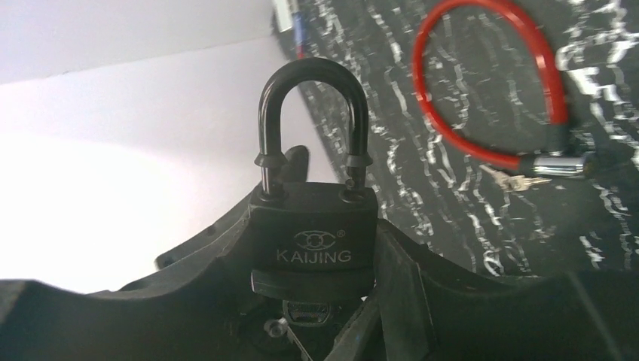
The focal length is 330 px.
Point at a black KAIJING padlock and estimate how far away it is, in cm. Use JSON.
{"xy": [313, 218], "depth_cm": 12.9}
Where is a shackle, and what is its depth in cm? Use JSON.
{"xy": [318, 69], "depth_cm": 11.5}
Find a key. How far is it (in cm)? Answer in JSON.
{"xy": [520, 183], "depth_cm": 36.1}
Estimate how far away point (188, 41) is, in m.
0.816
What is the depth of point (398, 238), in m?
0.114
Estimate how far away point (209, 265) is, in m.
0.090
